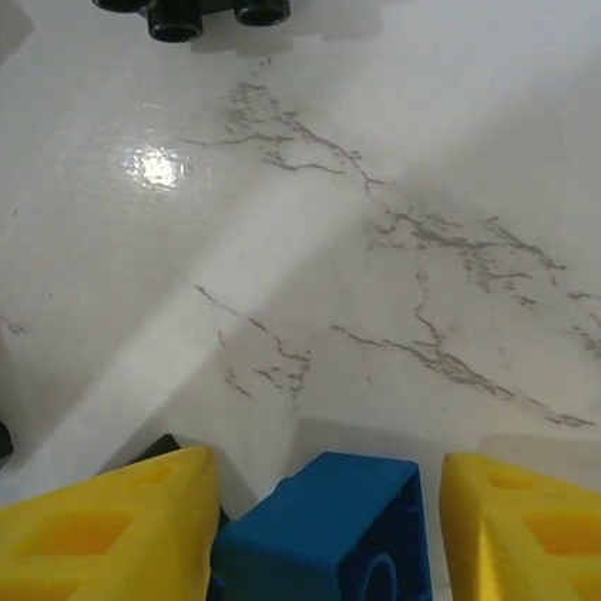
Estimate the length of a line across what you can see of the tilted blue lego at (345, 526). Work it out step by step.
Physical span ≈ 3.2 cm
Endpoints: (222, 526), (425, 526)
Span in the image = 425 - 222 = 203 px
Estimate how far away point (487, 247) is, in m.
0.10
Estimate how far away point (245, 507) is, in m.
0.11
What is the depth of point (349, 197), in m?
0.10
